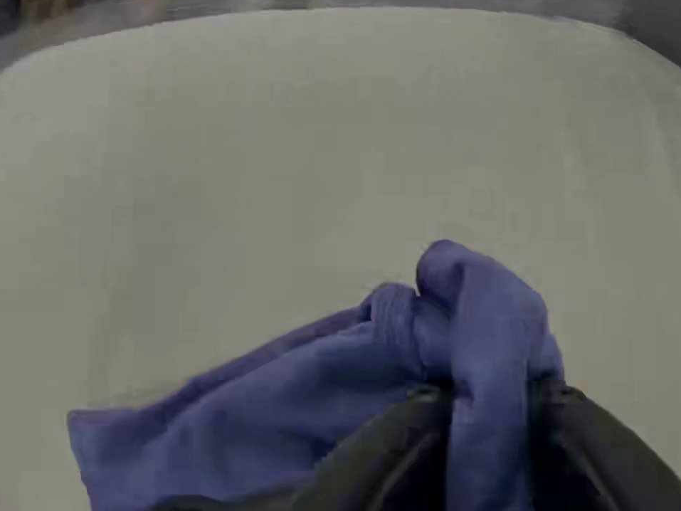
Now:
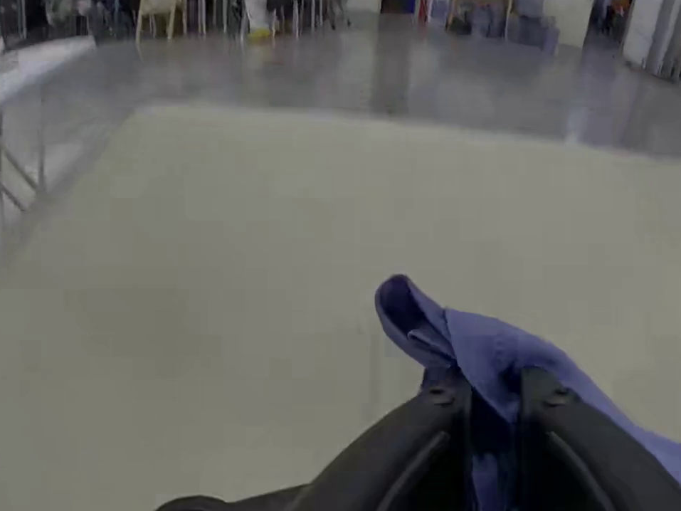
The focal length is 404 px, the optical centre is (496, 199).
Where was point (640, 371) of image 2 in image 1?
[500, 207]
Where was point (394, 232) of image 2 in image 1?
[215, 102]
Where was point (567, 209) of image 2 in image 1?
[425, 60]
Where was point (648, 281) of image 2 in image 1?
[519, 116]
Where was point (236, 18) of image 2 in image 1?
out of view
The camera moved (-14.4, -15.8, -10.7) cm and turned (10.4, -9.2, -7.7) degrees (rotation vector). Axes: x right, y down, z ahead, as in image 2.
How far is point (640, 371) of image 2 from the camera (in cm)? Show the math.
Match in image 1: (500, 207)
Lens distortion: too large to triangulate
Depth ≈ 53.5 cm
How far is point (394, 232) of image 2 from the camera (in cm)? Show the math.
Match in image 1: (215, 102)
Lens distortion: too large to triangulate
Depth ≈ 70.6 cm
